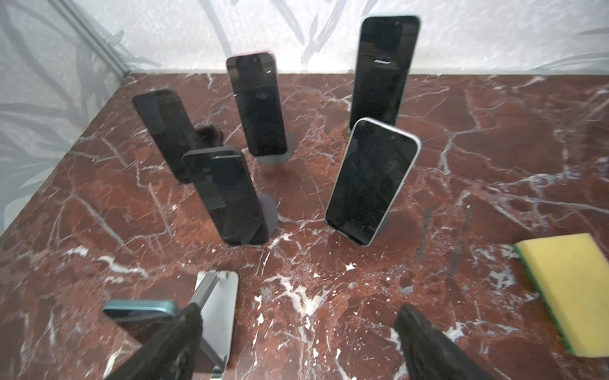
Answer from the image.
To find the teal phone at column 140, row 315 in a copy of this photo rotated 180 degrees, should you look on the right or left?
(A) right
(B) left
A
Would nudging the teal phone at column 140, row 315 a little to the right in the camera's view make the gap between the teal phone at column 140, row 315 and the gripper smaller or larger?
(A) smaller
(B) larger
A
